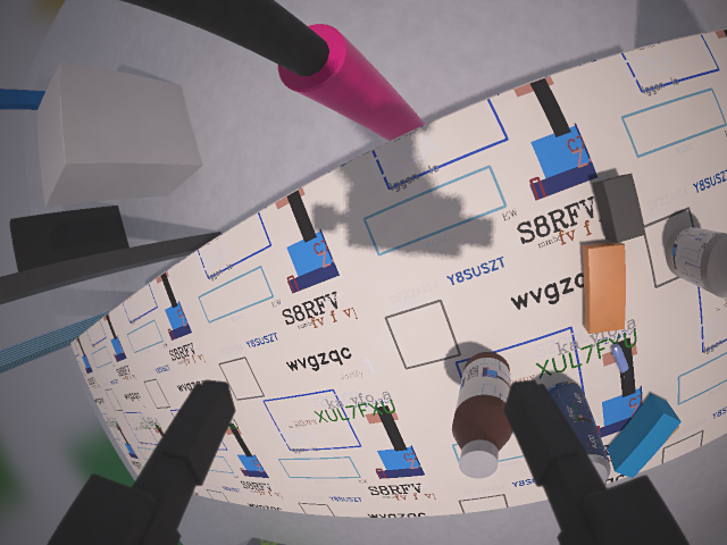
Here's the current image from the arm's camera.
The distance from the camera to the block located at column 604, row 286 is 11 inches.
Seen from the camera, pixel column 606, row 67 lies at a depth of 9 inches.
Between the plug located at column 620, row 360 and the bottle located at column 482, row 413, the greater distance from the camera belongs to the plug.
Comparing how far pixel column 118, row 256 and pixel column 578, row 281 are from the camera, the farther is pixel column 118, row 256.
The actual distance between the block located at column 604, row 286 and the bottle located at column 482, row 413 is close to 7 inches.
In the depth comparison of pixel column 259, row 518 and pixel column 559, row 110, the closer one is pixel column 559, row 110.
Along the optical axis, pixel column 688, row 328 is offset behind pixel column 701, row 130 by 2 inches.
